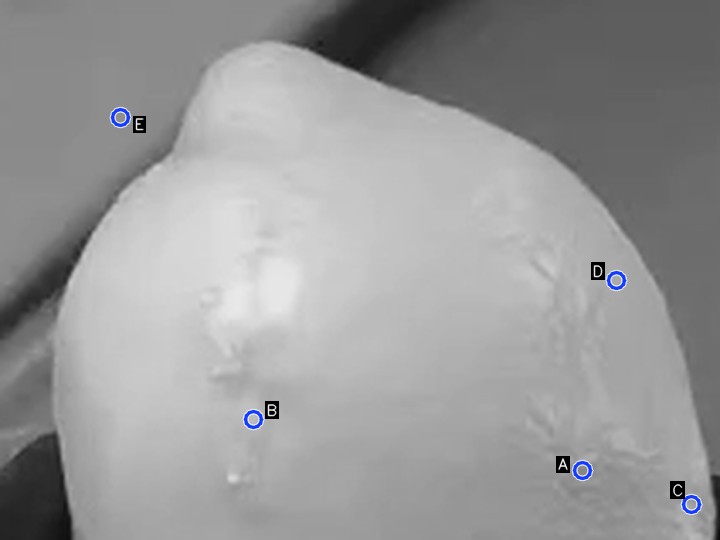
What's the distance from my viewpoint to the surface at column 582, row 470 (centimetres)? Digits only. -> 7.6
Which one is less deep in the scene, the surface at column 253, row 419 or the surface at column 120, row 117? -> surface at column 253, row 419
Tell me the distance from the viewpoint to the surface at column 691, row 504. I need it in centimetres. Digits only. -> 8.0
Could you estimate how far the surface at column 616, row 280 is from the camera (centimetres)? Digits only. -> 8.4
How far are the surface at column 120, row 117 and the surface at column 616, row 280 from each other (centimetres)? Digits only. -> 142.4
